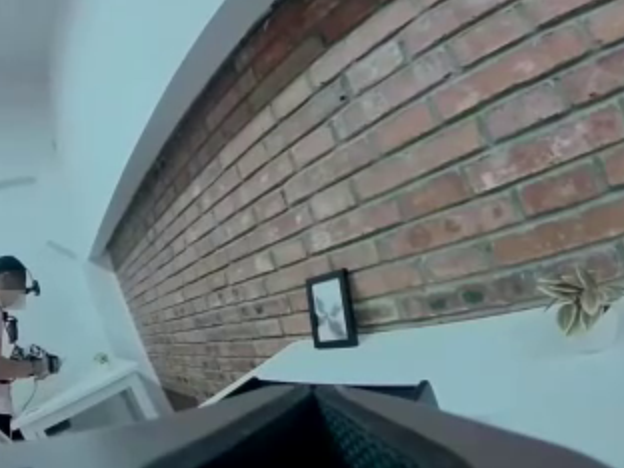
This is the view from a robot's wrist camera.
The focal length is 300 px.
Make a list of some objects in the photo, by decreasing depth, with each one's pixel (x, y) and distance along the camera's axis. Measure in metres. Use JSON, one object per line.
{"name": "white table", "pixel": [79, 405], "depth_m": 0.966}
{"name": "black picture frame", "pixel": [317, 299], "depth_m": 0.633}

